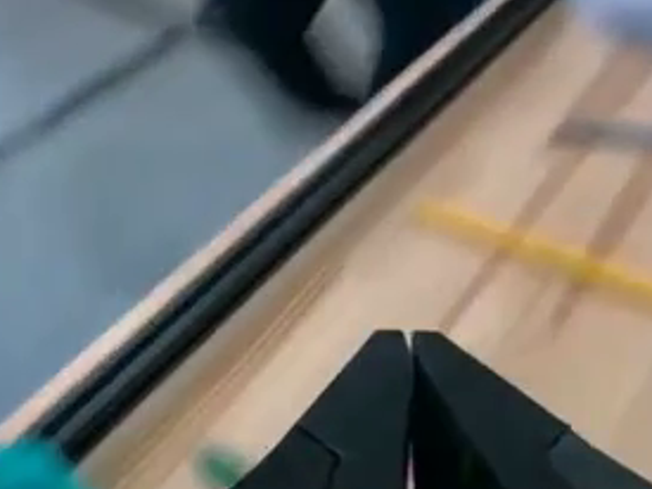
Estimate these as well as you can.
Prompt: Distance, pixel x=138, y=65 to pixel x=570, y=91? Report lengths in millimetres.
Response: 1781

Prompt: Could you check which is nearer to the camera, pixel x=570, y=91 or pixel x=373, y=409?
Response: pixel x=373, y=409

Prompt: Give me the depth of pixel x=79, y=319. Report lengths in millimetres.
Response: 1506

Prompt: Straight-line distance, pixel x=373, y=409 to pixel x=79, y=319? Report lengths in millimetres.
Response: 1513

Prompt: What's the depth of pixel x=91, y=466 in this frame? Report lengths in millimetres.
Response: 346

